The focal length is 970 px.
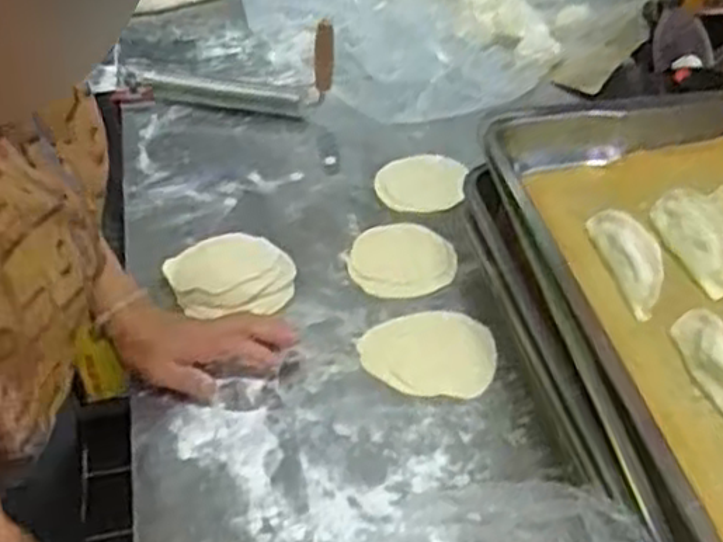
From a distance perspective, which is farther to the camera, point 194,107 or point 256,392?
point 194,107

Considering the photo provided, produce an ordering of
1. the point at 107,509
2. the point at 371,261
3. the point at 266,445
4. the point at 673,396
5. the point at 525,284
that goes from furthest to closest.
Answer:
the point at 107,509 > the point at 371,261 > the point at 525,284 > the point at 266,445 > the point at 673,396

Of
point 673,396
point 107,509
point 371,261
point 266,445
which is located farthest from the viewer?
point 107,509

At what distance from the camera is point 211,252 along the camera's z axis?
949 millimetres

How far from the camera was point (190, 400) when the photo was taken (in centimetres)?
81.8

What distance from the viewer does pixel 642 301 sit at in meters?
0.740

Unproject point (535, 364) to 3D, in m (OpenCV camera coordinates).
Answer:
(0.150, 0.081, 0.827)

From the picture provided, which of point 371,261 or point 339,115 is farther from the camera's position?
point 339,115

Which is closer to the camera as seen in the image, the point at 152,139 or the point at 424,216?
the point at 424,216

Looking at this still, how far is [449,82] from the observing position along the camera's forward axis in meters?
1.214

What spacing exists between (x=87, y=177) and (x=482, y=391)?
0.374 metres

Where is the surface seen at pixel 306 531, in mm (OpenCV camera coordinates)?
(-41, 194, 715)

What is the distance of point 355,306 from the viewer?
3.011ft

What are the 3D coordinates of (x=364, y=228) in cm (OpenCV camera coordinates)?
(0.3, -4.5, 102.2)

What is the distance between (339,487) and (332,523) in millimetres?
33

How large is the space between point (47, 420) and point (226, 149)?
1.821 ft

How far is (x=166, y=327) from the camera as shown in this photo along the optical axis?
841 millimetres

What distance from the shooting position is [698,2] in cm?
134.4

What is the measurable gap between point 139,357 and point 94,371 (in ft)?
2.464

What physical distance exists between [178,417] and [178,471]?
0.166 ft

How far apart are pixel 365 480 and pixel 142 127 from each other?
2.046 ft

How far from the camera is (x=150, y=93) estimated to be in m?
1.227

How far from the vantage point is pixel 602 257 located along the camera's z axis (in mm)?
802
